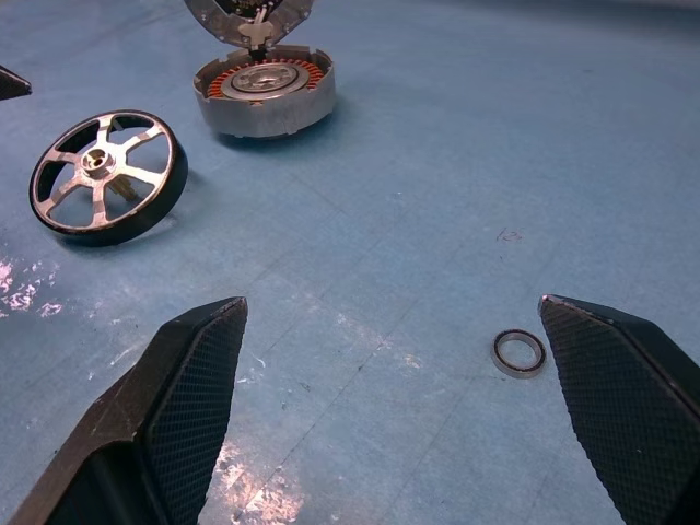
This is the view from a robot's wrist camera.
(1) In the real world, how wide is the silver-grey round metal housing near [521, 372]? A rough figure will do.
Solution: Maybe 21 mm.
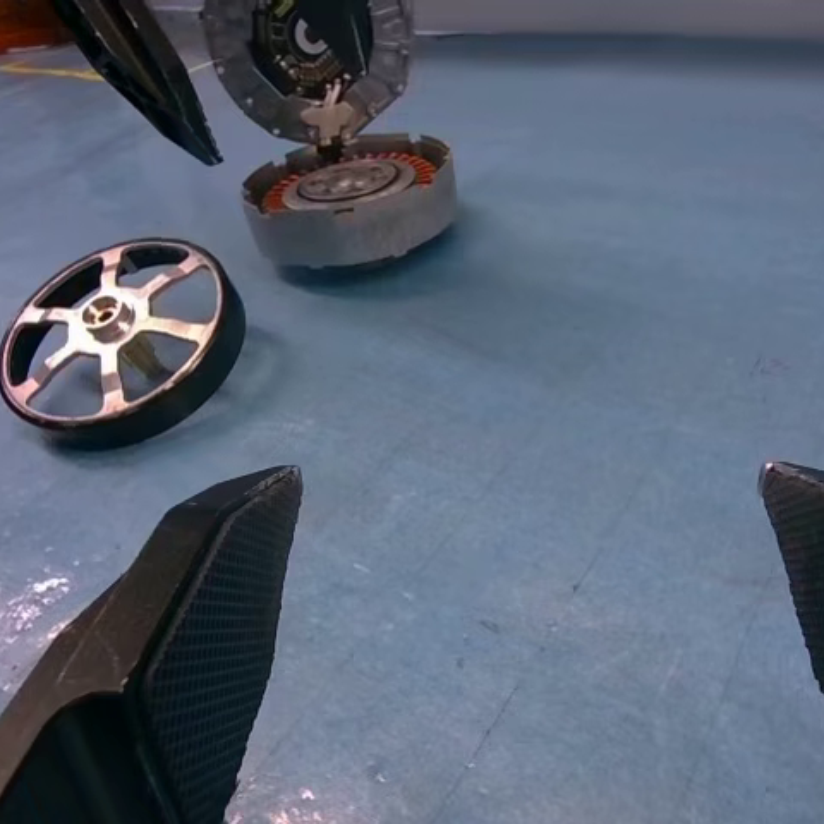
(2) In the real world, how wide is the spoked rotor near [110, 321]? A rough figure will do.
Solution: Maybe 83 mm.
